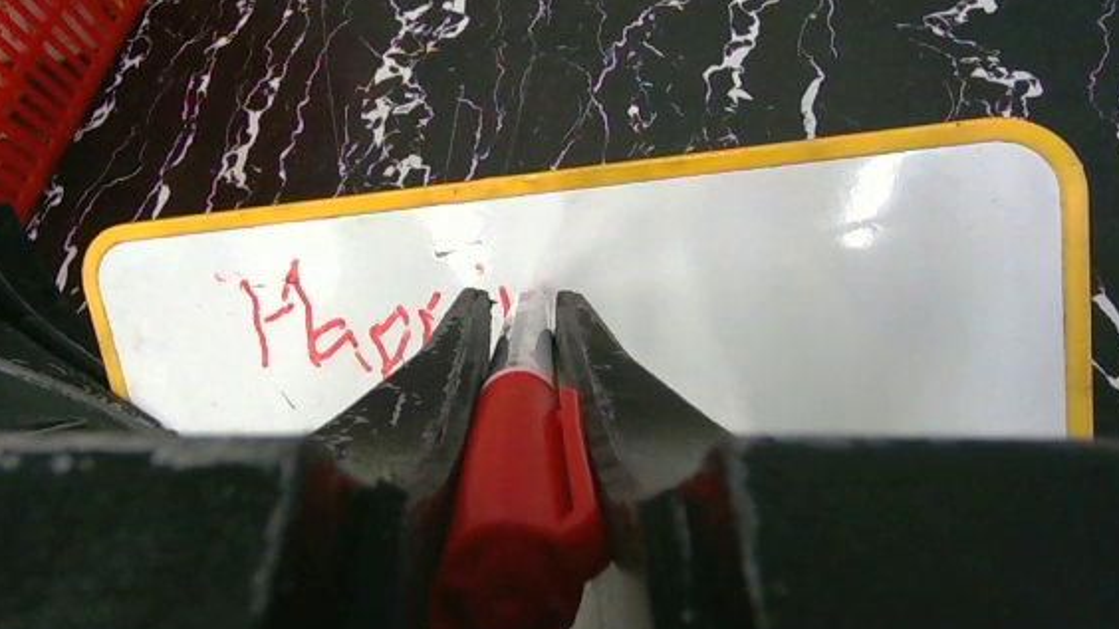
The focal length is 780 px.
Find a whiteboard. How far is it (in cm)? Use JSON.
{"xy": [870, 284], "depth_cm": 20.5}
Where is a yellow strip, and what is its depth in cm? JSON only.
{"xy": [961, 131], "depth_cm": 19.3}
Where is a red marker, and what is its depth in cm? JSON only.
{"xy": [524, 548], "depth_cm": 6.4}
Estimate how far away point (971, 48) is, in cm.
38.6
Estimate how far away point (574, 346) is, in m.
0.11
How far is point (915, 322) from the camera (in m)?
0.20
